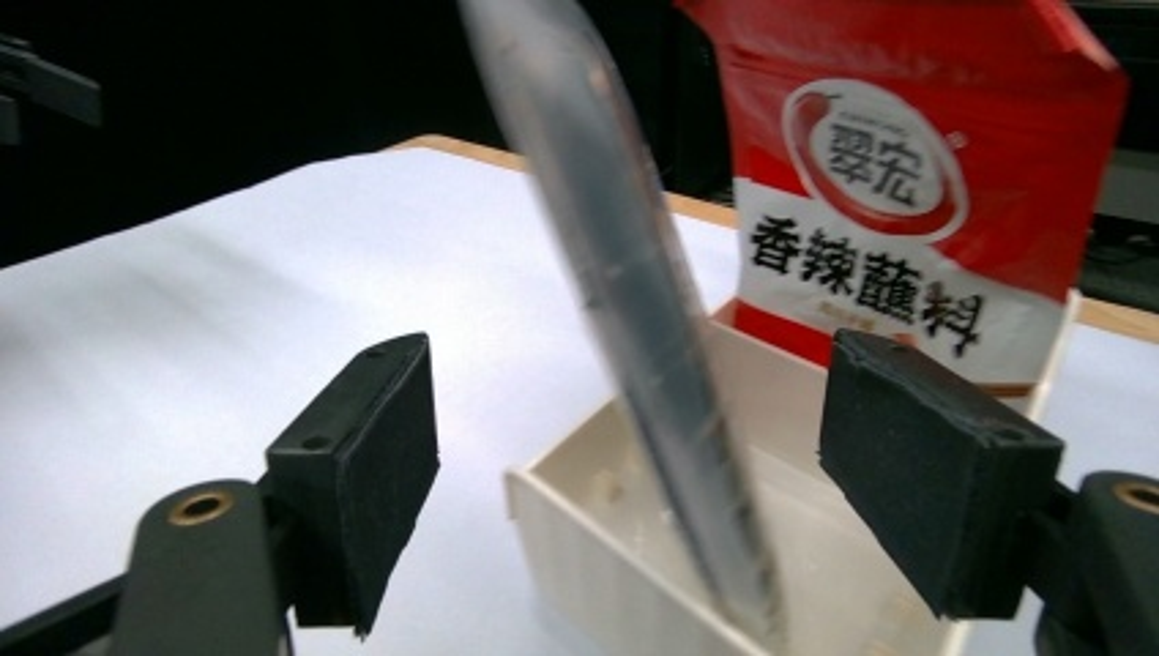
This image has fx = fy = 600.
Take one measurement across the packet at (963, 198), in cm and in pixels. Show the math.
Actual size ~ 13.6 cm
Opposite edges: (736, 198), (1094, 198)
Size in pixels = 1094 - 736 = 358 px
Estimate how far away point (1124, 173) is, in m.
1.35
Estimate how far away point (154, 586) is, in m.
0.05
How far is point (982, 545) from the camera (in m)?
0.07
